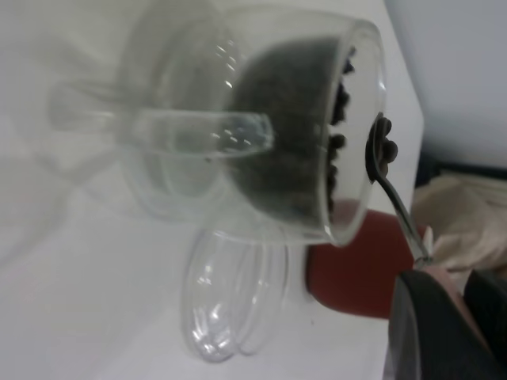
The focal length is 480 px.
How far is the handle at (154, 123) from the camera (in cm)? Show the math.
Real span ≈ 7.6 cm
Edge pixels: (48, 103), (271, 145)
Span in pixels = √((271 − 48)² + (145 − 103)²) = 227 px
Depth = focal length × real span ÷ span in pixels = 480 × 7.6 ÷ 227 = 16.1 cm
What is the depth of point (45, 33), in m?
0.157
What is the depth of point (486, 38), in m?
0.592
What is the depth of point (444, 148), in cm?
102.4
